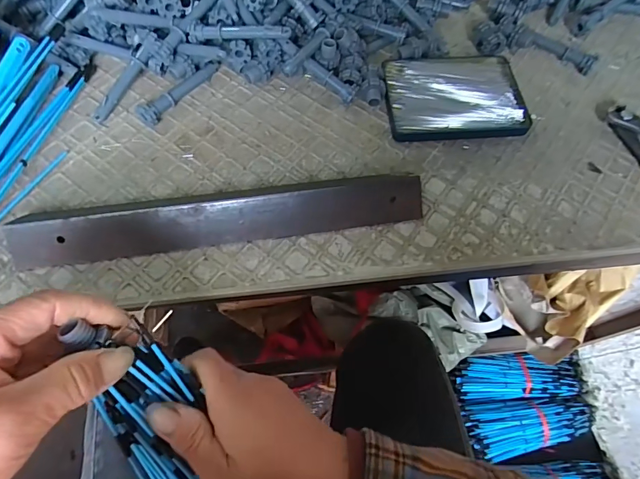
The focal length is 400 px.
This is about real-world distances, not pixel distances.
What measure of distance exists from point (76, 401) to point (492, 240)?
0.301 meters

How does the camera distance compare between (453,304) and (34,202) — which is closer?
(34,202)

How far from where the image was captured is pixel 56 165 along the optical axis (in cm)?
34.9

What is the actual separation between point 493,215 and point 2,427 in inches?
13.44

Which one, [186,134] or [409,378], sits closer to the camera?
[186,134]

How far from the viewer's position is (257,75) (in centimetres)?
38.5

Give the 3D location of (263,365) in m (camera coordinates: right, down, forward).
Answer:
(-0.140, 0.313, 1.005)

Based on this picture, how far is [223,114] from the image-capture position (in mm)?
381

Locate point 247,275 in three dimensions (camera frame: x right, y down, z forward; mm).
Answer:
(-56, 28, 313)

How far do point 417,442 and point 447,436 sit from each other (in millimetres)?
39

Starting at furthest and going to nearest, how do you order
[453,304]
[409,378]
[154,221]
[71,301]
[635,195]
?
[453,304], [409,378], [635,195], [154,221], [71,301]

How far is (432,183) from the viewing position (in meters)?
0.353

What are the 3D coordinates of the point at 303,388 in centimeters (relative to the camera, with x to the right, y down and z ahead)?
(-4.0, 36.7, 99.6)

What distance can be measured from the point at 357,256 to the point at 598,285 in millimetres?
700

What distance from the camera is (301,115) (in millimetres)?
382

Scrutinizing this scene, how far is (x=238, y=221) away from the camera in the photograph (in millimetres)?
317

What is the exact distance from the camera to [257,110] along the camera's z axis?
38.3 cm

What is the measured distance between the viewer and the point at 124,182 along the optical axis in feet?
1.133

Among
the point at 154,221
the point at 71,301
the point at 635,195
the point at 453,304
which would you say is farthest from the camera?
the point at 453,304

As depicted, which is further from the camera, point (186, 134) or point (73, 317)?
point (186, 134)

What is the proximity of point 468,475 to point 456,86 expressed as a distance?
1.087 feet

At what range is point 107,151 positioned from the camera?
35.8 centimetres

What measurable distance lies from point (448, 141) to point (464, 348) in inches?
24.87
